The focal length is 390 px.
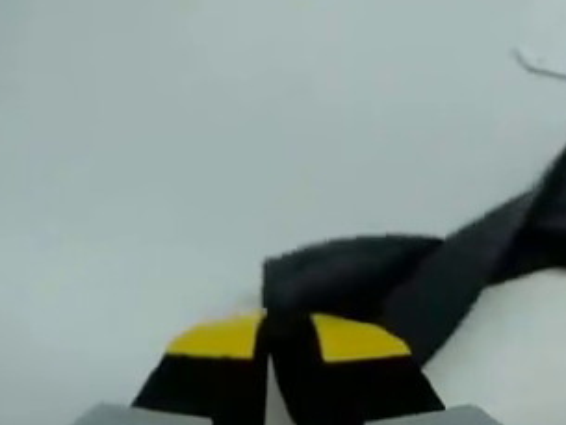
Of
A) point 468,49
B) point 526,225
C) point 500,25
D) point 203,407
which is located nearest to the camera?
point 203,407

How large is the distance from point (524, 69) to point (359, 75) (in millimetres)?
204

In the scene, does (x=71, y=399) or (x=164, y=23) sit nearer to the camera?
(x=71, y=399)

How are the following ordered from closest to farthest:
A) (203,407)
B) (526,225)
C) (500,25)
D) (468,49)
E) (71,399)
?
(203,407) < (71,399) < (526,225) < (468,49) < (500,25)

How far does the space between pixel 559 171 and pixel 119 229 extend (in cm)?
28.8

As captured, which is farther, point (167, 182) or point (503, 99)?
point (503, 99)

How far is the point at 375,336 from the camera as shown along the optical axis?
0.10 m

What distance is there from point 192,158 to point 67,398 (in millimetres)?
158

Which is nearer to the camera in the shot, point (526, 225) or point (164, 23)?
point (526, 225)

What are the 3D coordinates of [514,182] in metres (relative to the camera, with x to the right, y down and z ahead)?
(0.155, -0.015, 0.232)

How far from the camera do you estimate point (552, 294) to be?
0.572 feet

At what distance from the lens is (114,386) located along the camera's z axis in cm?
14.4

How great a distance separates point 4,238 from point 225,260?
13.2cm

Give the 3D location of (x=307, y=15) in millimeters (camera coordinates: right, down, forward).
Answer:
(28, -221, 406)

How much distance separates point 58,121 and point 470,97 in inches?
13.30

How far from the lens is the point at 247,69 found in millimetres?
315

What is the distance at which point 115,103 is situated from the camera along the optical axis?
0.28 meters

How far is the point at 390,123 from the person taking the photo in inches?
10.64

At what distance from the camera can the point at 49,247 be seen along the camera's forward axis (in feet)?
0.61

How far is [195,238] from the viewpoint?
0.20 m

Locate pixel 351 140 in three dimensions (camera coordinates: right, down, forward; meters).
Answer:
(0.046, -0.047, 0.256)

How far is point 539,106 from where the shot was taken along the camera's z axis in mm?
299

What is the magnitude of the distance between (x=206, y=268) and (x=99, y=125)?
149 mm
